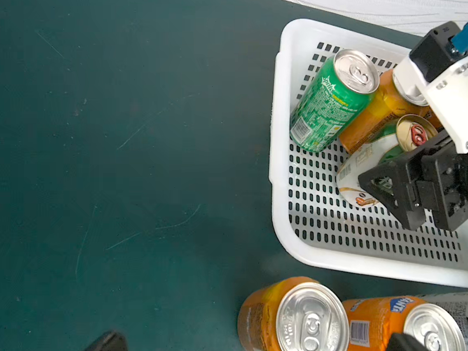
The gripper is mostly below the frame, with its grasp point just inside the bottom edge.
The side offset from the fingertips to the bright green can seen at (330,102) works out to 7.8 centimeters to the right.
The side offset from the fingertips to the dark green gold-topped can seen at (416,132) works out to 16.0 centimeters to the right.
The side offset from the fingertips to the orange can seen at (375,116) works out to 13.5 centimeters to the right.
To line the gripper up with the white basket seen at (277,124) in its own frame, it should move 1.9 centimeters to the right and 2.5 centimeters up.
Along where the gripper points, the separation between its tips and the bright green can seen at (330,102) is 23.8 centimeters.
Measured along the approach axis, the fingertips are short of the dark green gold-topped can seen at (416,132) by 21.1 centimeters.
